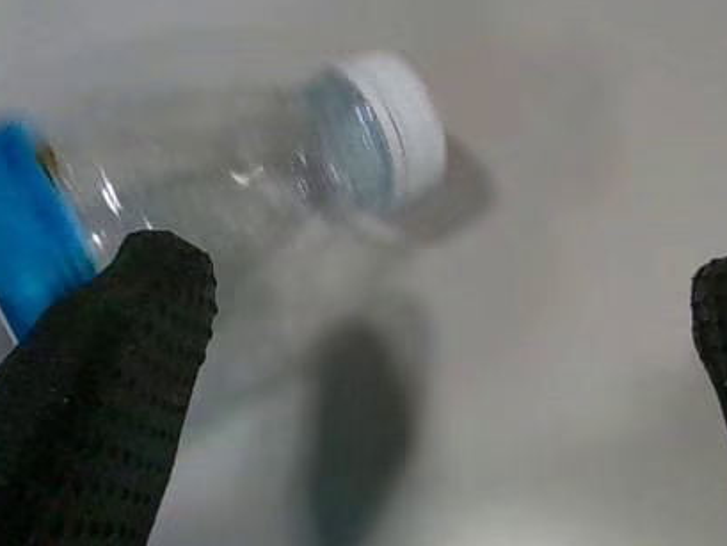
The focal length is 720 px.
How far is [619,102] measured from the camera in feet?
0.642

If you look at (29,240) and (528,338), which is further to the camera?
(528,338)

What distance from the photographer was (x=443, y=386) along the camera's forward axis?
6.16 inches

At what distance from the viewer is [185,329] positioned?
90mm

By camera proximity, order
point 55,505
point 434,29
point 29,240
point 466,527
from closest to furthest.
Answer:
point 55,505 → point 29,240 → point 466,527 → point 434,29

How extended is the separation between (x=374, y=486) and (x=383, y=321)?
0.034 metres

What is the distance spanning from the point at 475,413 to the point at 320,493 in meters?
0.036

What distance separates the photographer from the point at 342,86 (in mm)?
166

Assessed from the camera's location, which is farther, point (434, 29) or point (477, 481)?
point (434, 29)

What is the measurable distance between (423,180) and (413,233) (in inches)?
0.50

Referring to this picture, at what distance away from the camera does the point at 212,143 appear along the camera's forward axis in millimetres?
164

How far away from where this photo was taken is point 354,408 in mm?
152

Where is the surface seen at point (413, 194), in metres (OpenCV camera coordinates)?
(0.012, -0.018, 0.167)

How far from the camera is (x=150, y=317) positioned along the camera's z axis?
0.080 m

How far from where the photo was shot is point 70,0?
0.566ft

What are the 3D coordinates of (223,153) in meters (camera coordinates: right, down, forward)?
(-0.031, -0.027, 0.164)

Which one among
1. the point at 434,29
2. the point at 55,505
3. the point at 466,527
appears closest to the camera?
the point at 55,505

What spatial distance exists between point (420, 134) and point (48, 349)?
0.110 meters

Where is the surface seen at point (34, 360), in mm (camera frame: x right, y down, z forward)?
(-30, 8, 70)

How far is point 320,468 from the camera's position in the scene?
0.147 meters

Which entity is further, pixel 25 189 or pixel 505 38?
pixel 505 38

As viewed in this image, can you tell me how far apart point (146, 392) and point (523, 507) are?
9.6 cm

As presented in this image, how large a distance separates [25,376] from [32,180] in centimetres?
5.9
